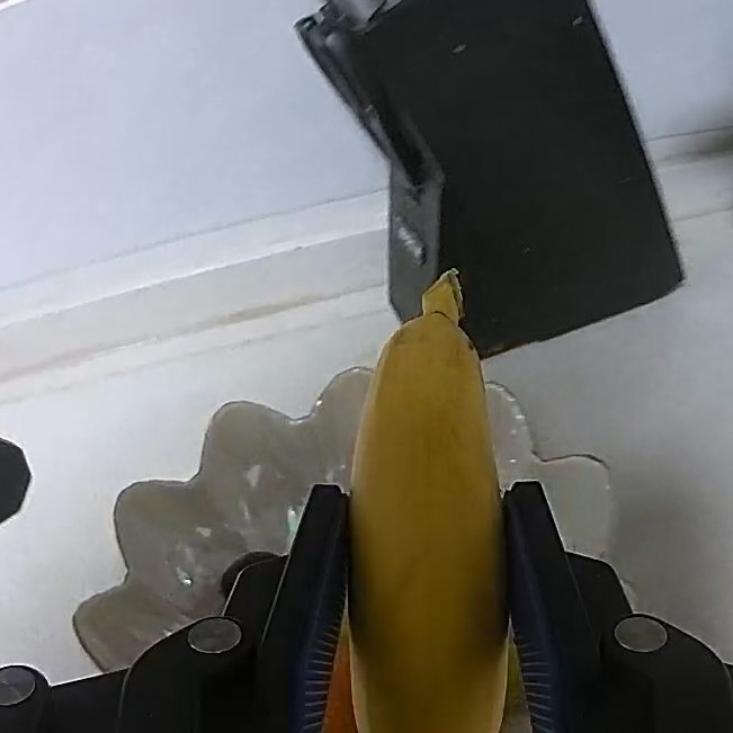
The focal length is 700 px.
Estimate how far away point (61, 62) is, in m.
0.353
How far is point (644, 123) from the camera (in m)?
0.467
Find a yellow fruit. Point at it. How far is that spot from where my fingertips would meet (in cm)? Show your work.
Where the fingertips would meet: at (429, 512), depth ~ 12.9 cm
Yellow fruit: at (428, 590), depth ~ 10.1 cm
Forward = object depth - fingertip depth = 10.1 - 12.9 = -2.8 cm
Right of the fingertips ~ 0.0 cm
Down from the fingertips ~ 0.5 cm
Distance = sqrt(forward**2 + right**2 + down**2) = sqrt((-2.8)**2 + 0.0**2 + 0.5**2) = 2.8 cm
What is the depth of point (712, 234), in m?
0.481
